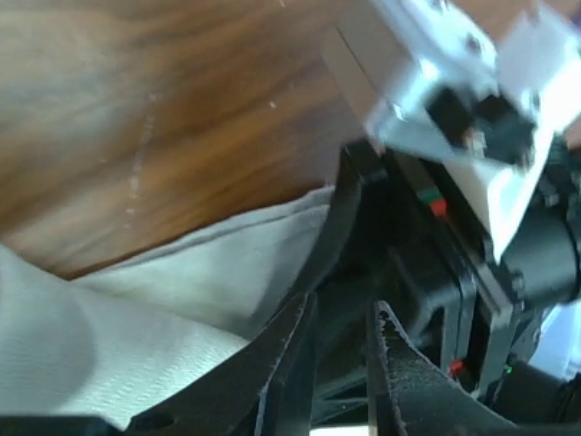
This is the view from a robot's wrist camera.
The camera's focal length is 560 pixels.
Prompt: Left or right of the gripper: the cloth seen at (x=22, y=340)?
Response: Left.

